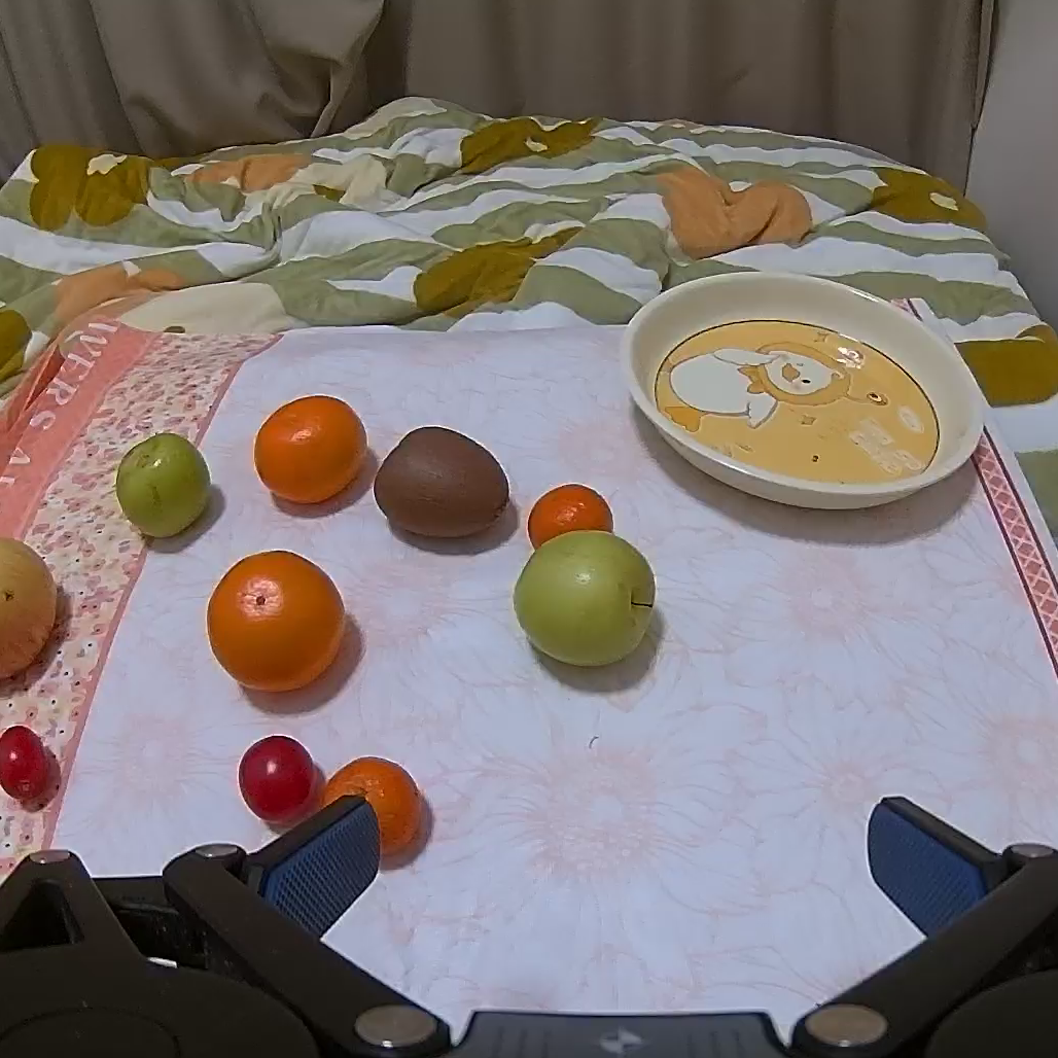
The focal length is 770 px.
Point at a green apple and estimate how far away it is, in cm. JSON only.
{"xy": [587, 586], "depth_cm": 28.7}
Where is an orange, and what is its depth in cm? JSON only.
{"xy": [273, 613], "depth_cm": 28.0}
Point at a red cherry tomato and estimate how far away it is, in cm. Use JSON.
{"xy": [278, 771], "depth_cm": 26.1}
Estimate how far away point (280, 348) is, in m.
0.469
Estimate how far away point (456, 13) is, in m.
1.056
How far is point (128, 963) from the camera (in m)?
0.057
